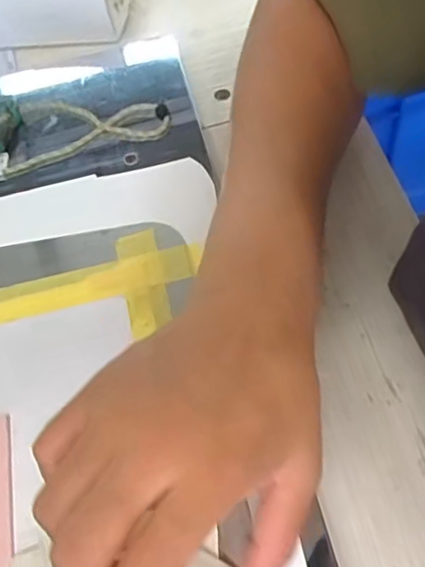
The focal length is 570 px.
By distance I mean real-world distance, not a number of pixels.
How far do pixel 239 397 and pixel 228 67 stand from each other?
0.321 m

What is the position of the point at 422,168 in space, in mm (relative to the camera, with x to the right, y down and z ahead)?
(216, -117, 592)

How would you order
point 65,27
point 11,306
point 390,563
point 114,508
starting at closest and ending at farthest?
point 114,508 → point 390,563 → point 11,306 → point 65,27

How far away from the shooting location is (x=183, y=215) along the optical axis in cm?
35.5

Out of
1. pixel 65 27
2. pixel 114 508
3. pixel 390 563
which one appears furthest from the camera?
pixel 65 27

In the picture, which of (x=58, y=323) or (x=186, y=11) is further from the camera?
(x=186, y=11)

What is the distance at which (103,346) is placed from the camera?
12.31 inches

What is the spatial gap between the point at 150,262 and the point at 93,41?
9.77 inches

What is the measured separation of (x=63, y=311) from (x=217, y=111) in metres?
0.196

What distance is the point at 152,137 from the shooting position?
0.400 meters

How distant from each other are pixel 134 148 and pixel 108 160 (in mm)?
19

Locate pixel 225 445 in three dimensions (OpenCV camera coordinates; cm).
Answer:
(0.5, 5.9, 20.3)

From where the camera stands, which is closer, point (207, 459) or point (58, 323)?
point (207, 459)

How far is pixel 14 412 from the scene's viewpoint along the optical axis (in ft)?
0.982

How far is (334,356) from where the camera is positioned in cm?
31.2

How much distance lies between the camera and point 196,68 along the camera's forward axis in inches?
17.94

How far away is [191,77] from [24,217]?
0.560ft

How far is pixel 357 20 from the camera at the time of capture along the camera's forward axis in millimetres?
294

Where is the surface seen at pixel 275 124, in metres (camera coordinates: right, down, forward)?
(0.032, -0.080, 0.296)

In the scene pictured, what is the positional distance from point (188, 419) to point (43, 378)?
0.130 meters

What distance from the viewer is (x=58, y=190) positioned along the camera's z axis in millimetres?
387

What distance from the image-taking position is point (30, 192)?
387 millimetres

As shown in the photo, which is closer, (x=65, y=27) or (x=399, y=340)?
(x=399, y=340)
